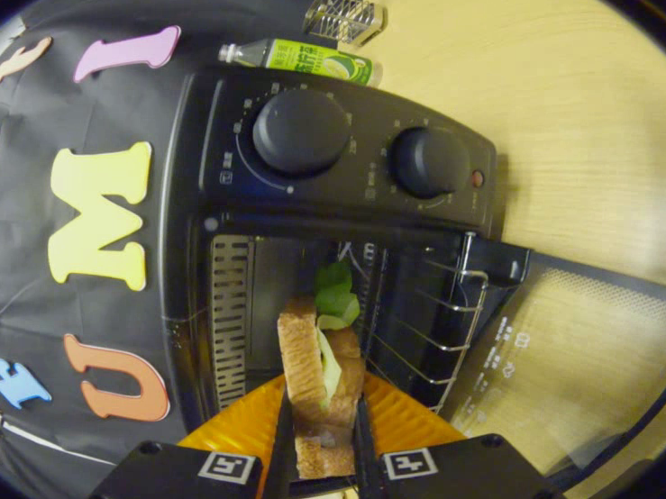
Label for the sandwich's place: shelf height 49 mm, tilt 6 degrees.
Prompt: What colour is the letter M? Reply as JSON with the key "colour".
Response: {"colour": "yellow"}

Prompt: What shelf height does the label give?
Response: The label gives a shelf height of 49 mm.

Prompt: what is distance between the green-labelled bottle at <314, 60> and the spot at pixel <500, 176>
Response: approximately 27.2 cm

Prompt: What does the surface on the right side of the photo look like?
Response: Pale, wood-look tabletop

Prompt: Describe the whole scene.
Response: A gripper with orange fingers is holding a sandwich with green leaves at the open door of a small black oven with two knobs. A bottle lies beside the oven, and colourful cut-out letters are spread over a dark covering. A pale wood-look surface is visible on the other side.

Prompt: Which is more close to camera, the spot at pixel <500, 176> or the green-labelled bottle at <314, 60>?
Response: the spot at pixel <500, 176>

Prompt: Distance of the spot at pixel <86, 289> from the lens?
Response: approximately 49.6 cm

